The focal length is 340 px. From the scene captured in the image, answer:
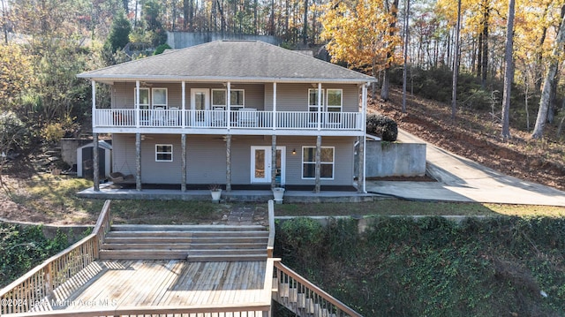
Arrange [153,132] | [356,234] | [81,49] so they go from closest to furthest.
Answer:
[356,234] < [153,132] < [81,49]

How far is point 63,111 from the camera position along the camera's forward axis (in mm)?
22969

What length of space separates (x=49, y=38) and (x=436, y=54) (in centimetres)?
3760

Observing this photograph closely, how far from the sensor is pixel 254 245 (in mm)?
11289

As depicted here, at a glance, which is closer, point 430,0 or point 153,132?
point 153,132

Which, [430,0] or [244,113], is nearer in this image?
[244,113]

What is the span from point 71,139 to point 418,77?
1188 inches

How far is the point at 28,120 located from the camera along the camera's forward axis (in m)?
21.5

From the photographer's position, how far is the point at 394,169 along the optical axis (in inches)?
763

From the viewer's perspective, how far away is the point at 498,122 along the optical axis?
25.6 metres

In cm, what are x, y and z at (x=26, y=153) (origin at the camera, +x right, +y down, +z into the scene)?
(-1532, -32, 2027)

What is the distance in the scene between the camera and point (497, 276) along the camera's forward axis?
35.9 feet

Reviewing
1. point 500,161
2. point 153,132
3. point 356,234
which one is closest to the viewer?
point 356,234

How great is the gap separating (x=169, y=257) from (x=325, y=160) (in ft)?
30.3

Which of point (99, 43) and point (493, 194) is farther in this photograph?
point (99, 43)

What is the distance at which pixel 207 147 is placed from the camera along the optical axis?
17266 millimetres

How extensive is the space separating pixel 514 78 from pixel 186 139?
32110 mm

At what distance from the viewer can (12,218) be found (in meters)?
12.4

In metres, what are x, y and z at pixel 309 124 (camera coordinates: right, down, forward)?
(1.27, -1.58, 15.95)

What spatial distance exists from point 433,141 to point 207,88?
15384mm

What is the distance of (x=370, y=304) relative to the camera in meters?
10.5

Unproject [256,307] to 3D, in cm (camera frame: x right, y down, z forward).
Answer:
(-50, 286, 649)

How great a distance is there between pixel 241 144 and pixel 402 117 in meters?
14.1
